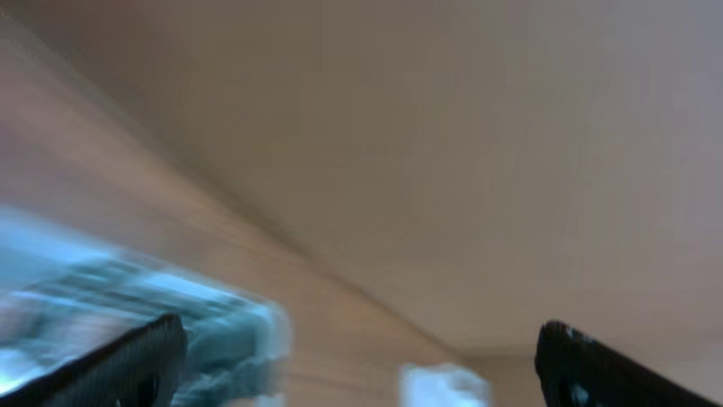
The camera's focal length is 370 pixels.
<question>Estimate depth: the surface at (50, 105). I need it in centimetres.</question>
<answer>approx. 29.4 centimeters</answer>
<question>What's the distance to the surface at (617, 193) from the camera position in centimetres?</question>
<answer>approx. 36.2 centimeters</answer>
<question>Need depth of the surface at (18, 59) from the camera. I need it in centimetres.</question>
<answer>approx. 28.2 centimeters</answer>
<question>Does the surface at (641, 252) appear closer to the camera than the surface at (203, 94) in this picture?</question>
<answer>no</answer>
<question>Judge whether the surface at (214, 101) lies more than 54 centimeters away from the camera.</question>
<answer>no</answer>
